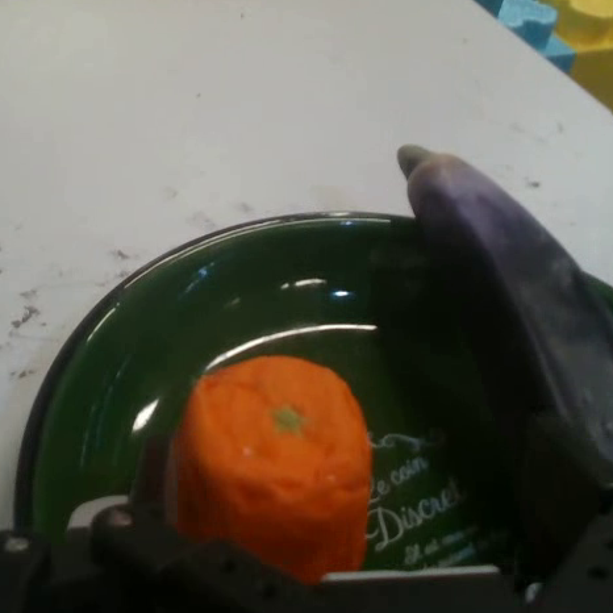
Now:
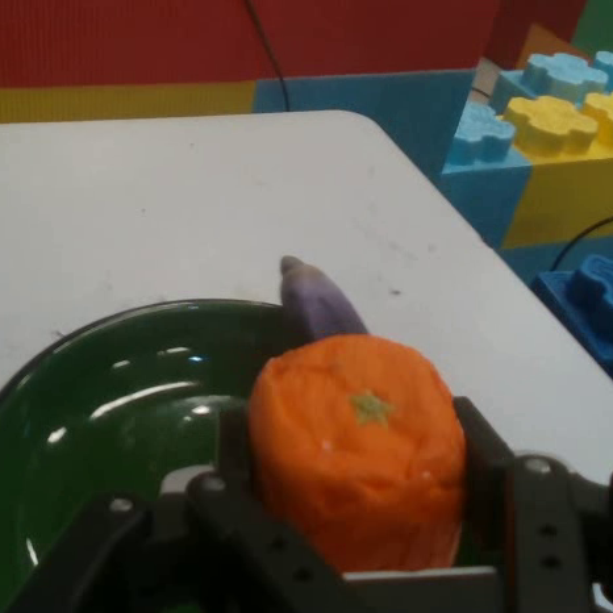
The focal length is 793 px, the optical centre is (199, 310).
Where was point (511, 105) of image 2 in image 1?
out of view
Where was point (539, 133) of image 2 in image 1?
[582, 17]
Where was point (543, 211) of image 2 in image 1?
hidden
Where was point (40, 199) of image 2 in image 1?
[67, 84]
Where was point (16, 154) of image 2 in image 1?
[28, 31]
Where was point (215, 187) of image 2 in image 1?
[282, 64]
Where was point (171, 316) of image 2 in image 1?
[283, 223]
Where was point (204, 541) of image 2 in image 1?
on the gripper
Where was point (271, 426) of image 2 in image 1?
moved
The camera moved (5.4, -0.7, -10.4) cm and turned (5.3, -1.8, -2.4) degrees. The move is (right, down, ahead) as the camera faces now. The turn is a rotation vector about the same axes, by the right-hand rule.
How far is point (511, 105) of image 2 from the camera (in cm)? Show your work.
Same point in image 1: out of view, so can't triangulate
Estimated depth ≈ 122.4 cm
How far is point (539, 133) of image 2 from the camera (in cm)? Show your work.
Same point in image 1: (582, 17)
Lens distortion: small
With the camera's turn undone = (582, 17) rotated by (-5.3, 1.8, 2.4) degrees = (612, 110)
Parallax in x = 612 − 539 = 73 px
Pixels from centre = 612 − 199 = 413 px
Depth = (focal length × move right − pixels from centre × move ahead) ÷ parallax = (793 × 5.4 − 413 × (-10.4)) ÷ 73 = (4282.2 − (-4295.2)) ÷ 73 = 8577.4 ÷ 73 = 117.5 cm
